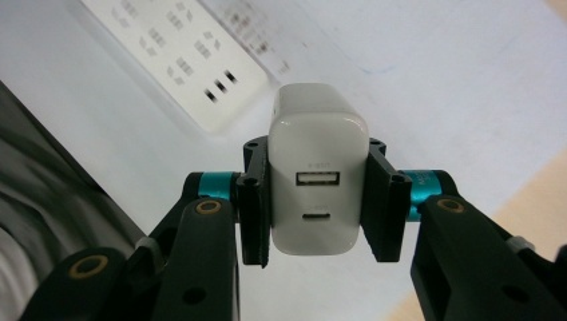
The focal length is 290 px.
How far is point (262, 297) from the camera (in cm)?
32.7
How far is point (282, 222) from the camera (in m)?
0.105
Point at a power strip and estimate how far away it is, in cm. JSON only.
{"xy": [167, 31], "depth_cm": 29.8}
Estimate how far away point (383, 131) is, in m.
0.326
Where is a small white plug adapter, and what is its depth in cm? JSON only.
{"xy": [317, 138], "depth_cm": 9.2}
